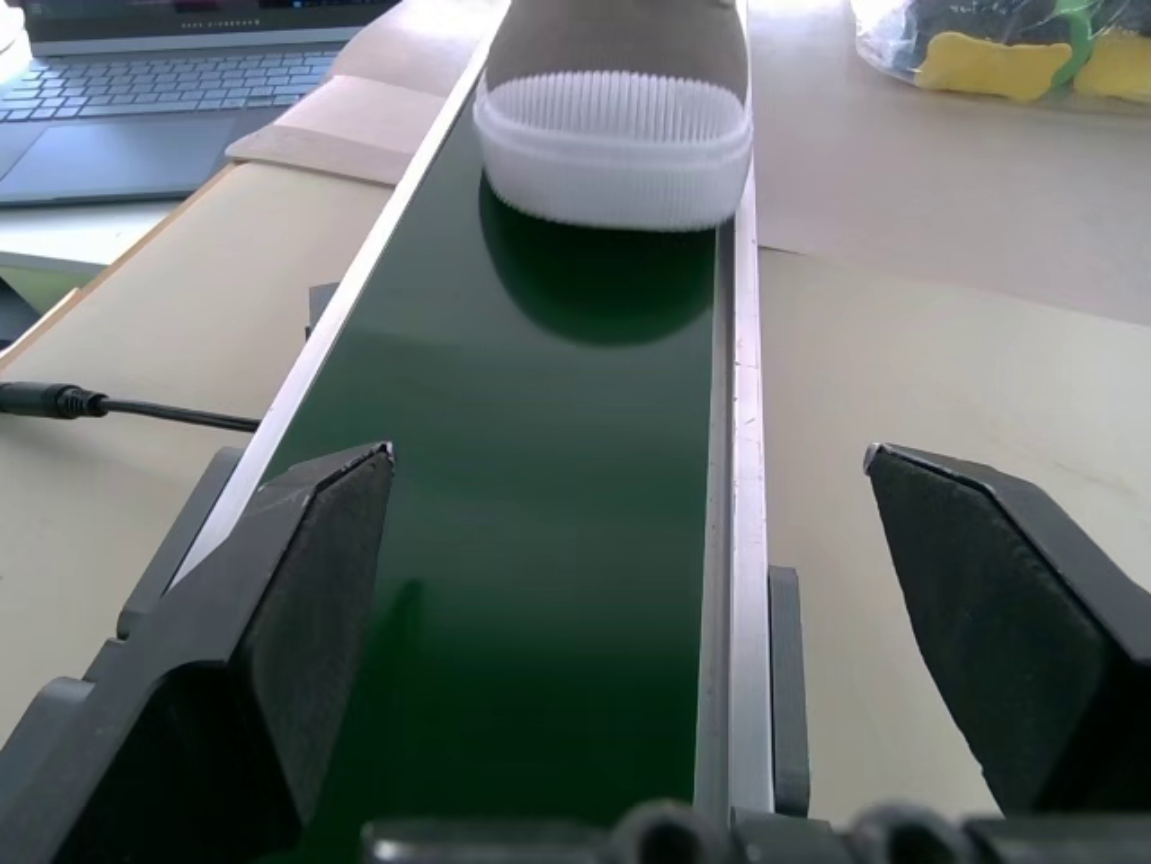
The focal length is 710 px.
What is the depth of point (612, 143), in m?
0.153
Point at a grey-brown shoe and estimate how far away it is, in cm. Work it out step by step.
Pixel: (614, 117)
Endpoints: (475, 115), (749, 115)
Size in the image = 749 − 475 = 274 px
Physical size ≈ 6.3 cm
Distance = focal length × physical size / size in the image = 710 × 6.3 / 274 = 16.3 cm
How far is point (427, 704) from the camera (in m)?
0.098
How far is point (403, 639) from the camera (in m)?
0.103
